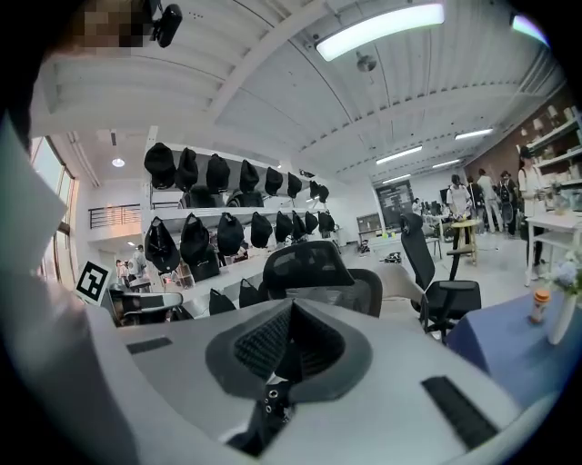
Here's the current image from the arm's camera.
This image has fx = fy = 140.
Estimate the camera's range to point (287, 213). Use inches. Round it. 50 in
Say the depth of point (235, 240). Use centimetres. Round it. 75 cm
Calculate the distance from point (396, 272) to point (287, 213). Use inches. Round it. 41 in
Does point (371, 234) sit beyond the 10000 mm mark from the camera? no
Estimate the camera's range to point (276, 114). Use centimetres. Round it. 163 cm
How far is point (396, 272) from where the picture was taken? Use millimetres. 911 mm
